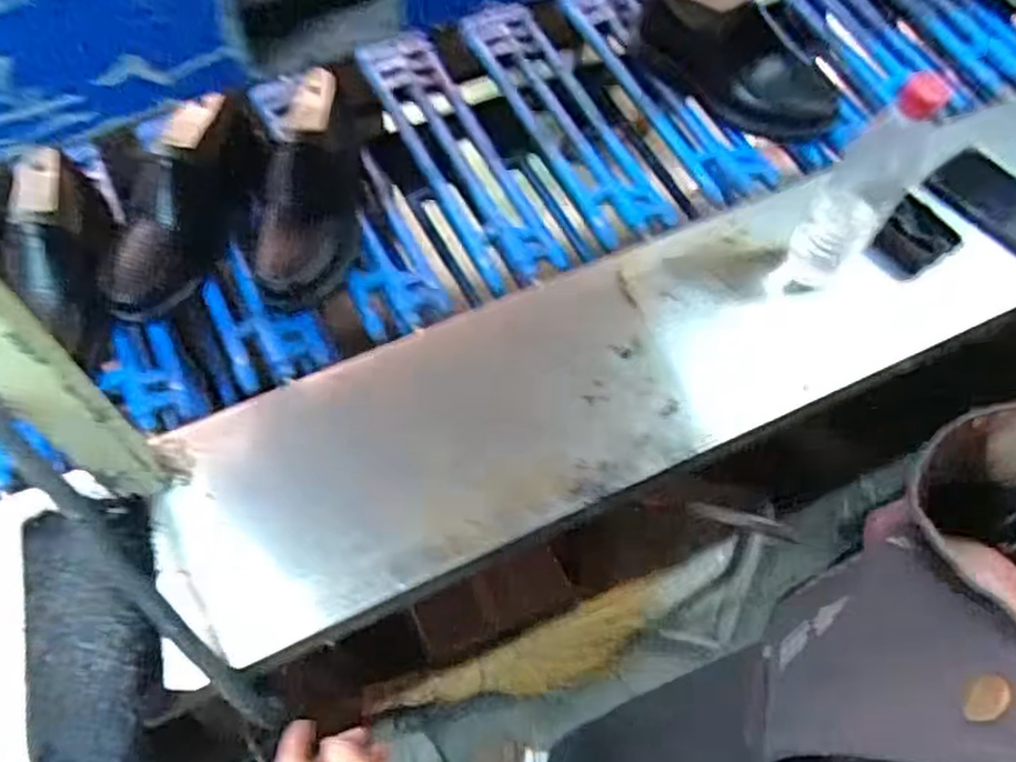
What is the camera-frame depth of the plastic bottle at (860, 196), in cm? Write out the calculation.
Opposite edges: (947, 83), (782, 295)
Actual size parallel to the image plane ≈ 27.7 cm
Size in pixels = √((947 − 782)² + (295 − 83)²) = 269 px
Focal length ≈ 770 px
Distance = focal length × actual size ÷ size in pixels = 770 × 27.7 ÷ 269 = 79.3 cm
